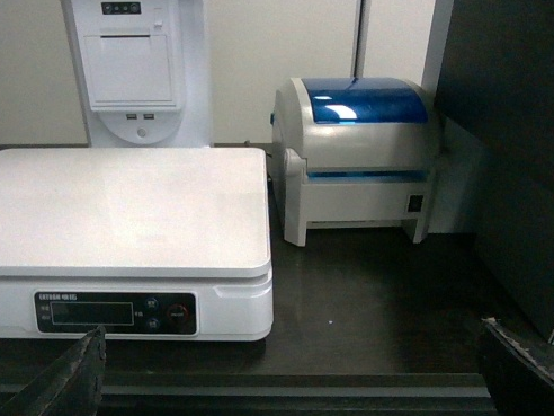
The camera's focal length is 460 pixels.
Question: In which direction and by how much should the end effector translate sideways to align with the blue lid at [358, 158]? Use a full sentence.
Answer: Compared with the fingertips, the blue lid at [358, 158] sits off to the side by 4.3 inches right.

